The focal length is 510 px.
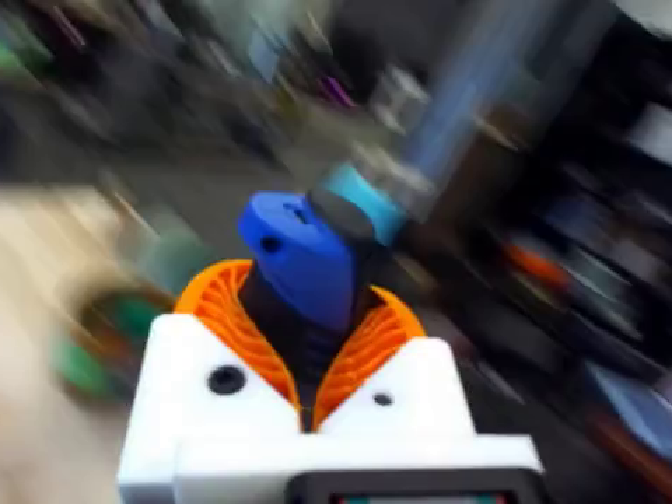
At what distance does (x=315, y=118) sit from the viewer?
5207 millimetres

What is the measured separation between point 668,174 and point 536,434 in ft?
5.870

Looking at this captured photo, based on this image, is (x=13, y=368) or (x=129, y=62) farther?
(x=129, y=62)

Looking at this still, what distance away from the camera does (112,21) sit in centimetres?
380.1

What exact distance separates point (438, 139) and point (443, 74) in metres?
0.463

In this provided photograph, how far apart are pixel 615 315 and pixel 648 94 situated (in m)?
1.393

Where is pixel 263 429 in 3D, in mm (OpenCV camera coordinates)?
(-17, 42, 120)

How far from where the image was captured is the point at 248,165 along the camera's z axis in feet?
16.557

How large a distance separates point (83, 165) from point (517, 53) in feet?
9.607

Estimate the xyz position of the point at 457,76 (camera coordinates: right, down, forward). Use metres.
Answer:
(0.811, -1.187, 3.502)

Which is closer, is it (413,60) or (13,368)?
(13,368)

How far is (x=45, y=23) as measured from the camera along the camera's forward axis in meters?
3.719

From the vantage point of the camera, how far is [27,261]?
2.389 feet

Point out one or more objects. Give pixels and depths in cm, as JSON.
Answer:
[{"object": "blue screwdriver", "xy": [297, 259], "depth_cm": 16.2}]

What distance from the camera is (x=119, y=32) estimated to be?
382.3 cm

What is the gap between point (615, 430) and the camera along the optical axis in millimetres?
1320

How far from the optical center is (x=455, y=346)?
3.003 m

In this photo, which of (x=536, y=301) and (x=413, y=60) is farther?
(x=413, y=60)
